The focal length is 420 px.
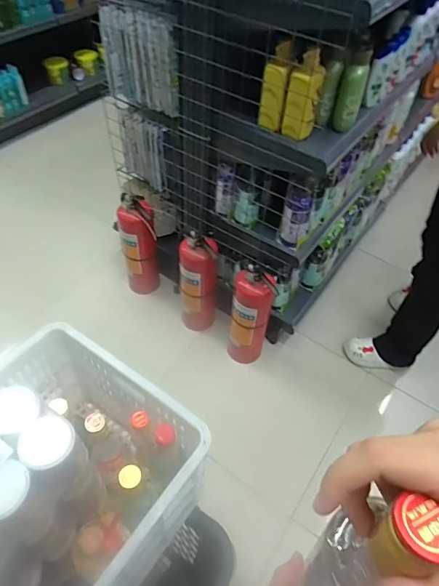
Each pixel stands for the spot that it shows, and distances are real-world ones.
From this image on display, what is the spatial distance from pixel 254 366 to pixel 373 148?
0.911 metres

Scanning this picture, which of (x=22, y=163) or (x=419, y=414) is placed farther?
(x=22, y=163)

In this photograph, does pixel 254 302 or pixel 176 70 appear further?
pixel 254 302

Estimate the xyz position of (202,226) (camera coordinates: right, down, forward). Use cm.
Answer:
(-5.9, -22.9, 145.1)

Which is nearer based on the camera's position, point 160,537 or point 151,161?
point 160,537

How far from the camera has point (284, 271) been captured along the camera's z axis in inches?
53.61

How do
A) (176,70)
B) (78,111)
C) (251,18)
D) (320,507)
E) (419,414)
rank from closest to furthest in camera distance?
(320,507) → (251,18) → (176,70) → (419,414) → (78,111)

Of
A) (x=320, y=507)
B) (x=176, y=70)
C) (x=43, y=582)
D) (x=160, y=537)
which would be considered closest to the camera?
(x=320, y=507)

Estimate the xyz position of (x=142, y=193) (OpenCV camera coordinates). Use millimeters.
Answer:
(-285, -372, 1569)

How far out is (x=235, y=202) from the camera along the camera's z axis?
130.9 centimetres

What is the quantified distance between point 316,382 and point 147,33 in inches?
47.10

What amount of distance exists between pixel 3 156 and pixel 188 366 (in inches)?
67.38

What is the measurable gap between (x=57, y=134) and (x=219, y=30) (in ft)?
5.867

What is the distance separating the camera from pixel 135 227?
151.7cm

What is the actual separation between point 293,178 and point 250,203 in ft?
0.631

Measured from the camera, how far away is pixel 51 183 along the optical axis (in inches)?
101.48

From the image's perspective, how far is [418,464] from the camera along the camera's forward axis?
17.5 centimetres

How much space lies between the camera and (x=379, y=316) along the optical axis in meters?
1.787

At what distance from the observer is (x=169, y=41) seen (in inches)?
43.03

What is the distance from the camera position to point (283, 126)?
3.524 ft

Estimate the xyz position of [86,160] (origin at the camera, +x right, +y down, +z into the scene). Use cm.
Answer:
(-80.7, -80.3, 255.3)

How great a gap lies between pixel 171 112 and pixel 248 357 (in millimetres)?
890

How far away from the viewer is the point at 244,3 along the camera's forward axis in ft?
3.005
